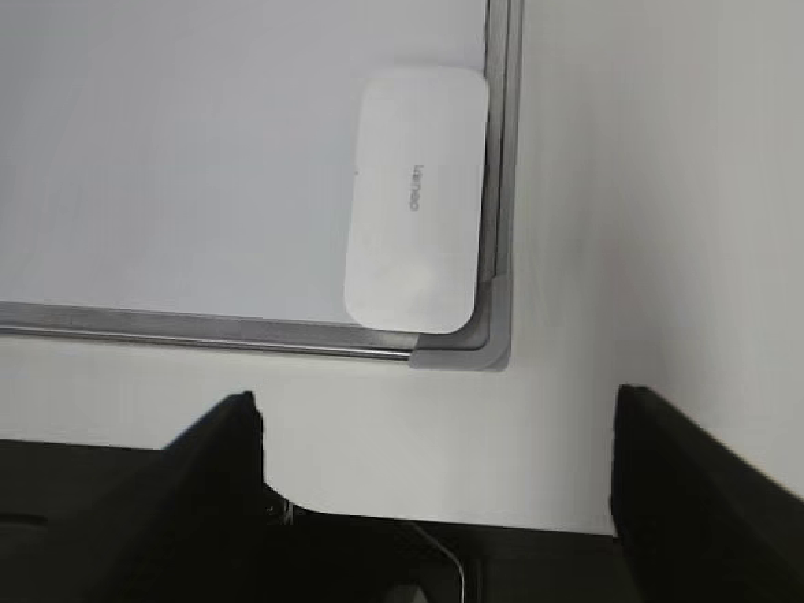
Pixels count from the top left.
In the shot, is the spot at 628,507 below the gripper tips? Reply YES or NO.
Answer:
YES
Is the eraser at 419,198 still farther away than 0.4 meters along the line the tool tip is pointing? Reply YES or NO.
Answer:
NO
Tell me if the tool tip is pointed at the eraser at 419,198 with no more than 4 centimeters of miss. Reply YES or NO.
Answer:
YES
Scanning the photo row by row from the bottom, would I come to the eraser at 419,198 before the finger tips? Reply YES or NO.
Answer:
NO
